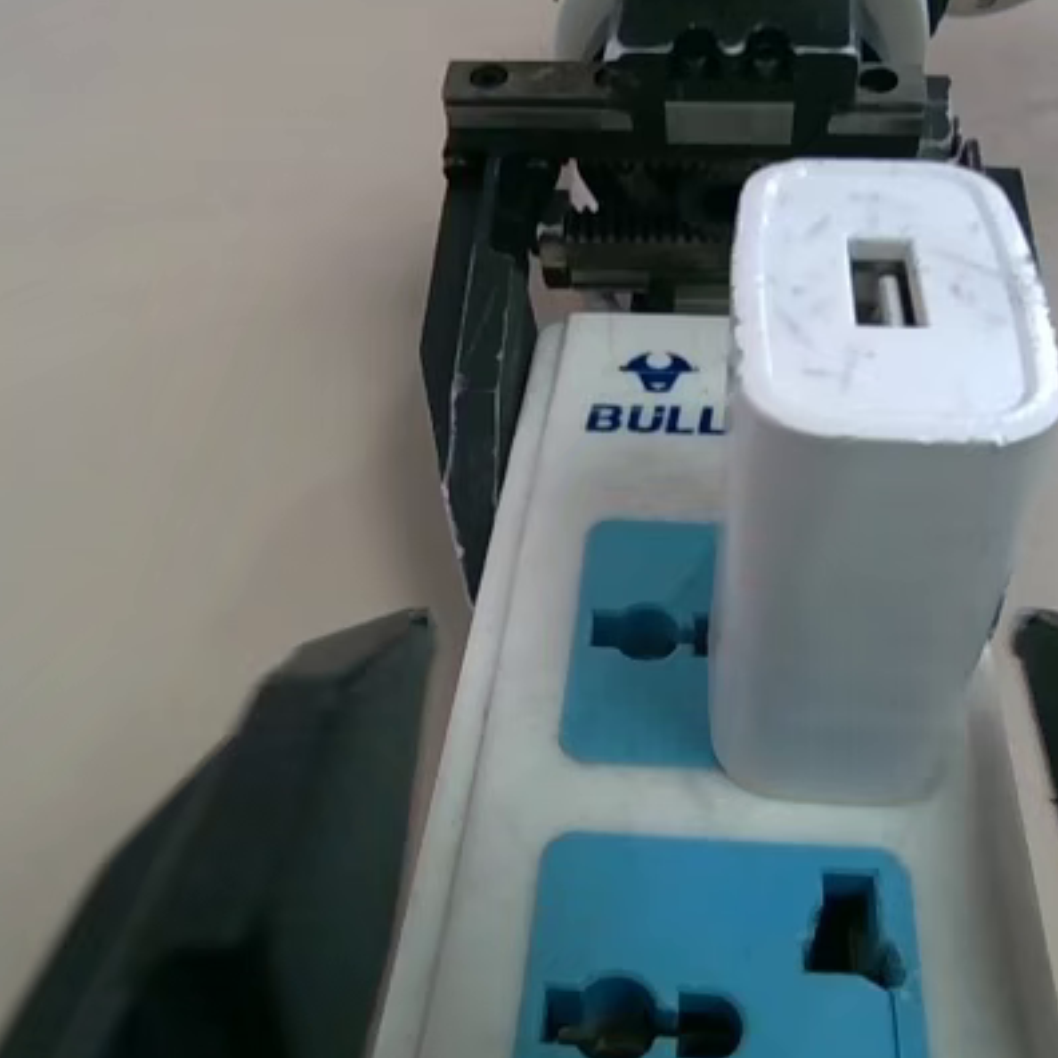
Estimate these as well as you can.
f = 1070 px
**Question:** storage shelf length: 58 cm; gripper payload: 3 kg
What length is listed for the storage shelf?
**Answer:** 58 cm

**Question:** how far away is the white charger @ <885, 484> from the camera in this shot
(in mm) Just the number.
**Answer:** 73

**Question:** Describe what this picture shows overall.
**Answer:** A scuffed white block with a rectangular port on top stands on a white power strip with blue socket panels. Another dark mechanical gripper is at the far end of the strip, and blurry dark fingers are in the foreground. Everything is above a plain, pale surface.

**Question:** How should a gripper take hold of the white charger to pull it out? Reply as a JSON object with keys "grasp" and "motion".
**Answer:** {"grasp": "close the fingers firmly on two opposite sides of the body, keeping clear of the port on top", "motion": "pull straight away from the face of the power strip without twisting"}

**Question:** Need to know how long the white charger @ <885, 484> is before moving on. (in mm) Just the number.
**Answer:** 58

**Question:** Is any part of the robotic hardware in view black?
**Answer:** Yes, there are black gripper parts in view.

